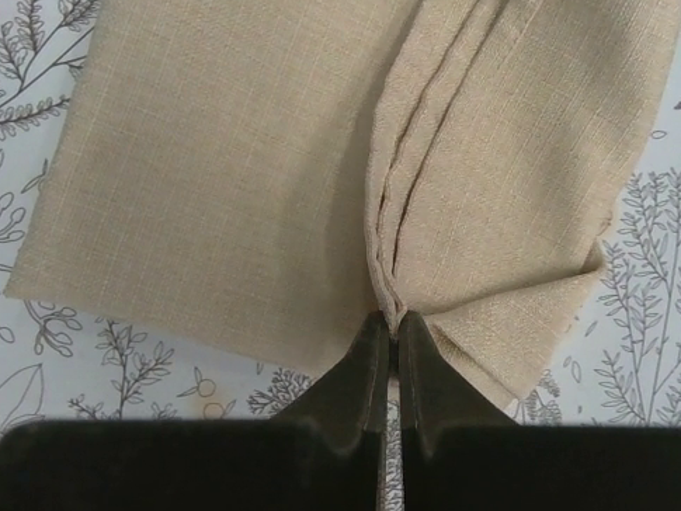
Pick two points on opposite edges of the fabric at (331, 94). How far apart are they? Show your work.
Actual size ≈ 16.8 cm
Opposite edges: (96, 33), (627, 171)
Size in pixels = √((627 − 96)² + (171 − 33)²) = 549 px
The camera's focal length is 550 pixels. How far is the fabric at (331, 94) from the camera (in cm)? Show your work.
Depth = focal length × actual size ÷ size in pixels = 550 × 16.8 ÷ 549 = 16.8 cm
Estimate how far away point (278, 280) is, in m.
0.181
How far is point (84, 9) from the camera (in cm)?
16.2
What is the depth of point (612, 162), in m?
0.181
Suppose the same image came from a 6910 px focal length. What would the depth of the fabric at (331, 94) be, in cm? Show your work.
Depth = focal length × actual size ÷ size in pixels = 6910 × 16.8 ÷ 549 = 211.5 cm
